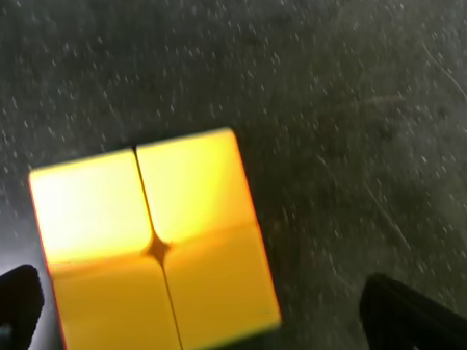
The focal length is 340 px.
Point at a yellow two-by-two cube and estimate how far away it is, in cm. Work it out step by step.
Location: (154, 246)
Endpoints: (51, 276), (258, 228)
Span in pixels = sqrt((258 - 51)^2 + (276 - 228)^2) = 212 px
Physical span ≈ 5.0 cm
Distance = focal length * physical span / span in pixels = 340 * 5.0 / 212 = 8.0 cm
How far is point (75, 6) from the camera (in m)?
0.134
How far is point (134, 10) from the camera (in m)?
0.138
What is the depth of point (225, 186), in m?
0.084
